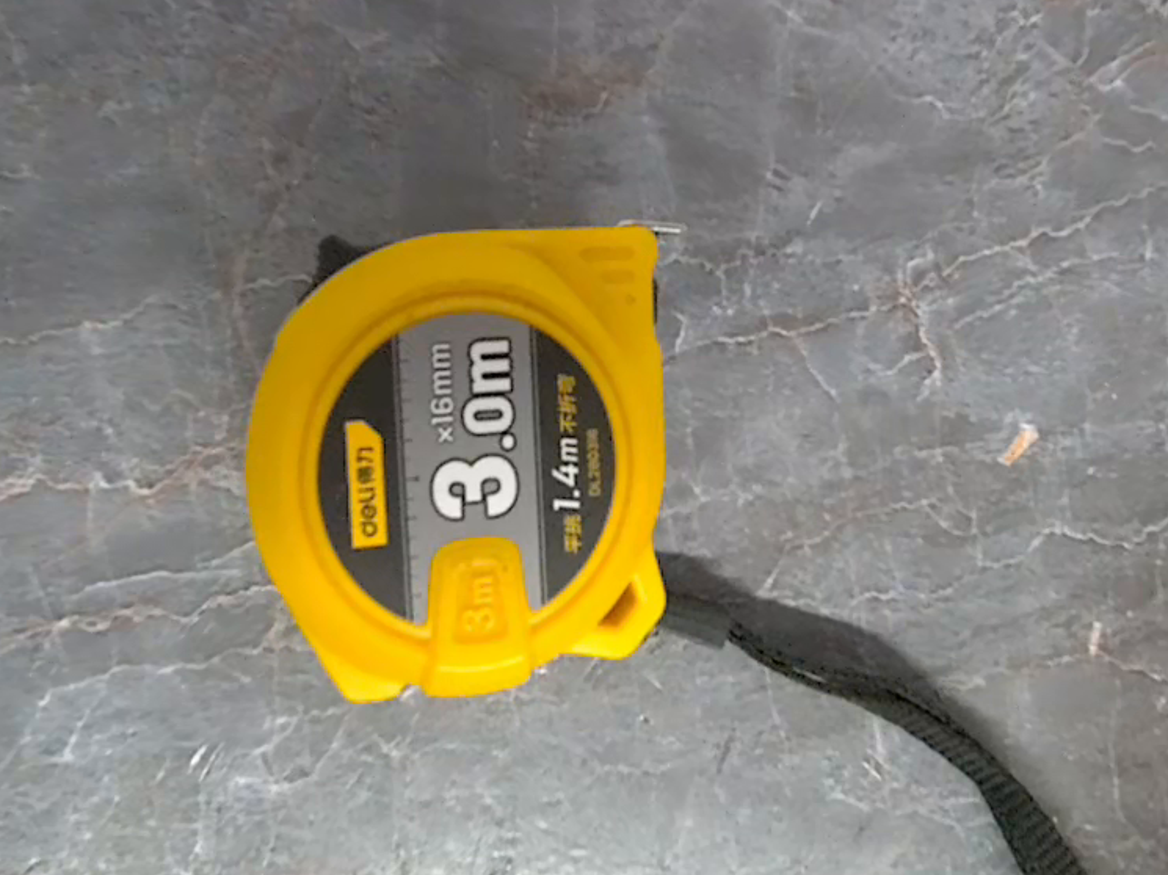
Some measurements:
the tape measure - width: 56 millimeters
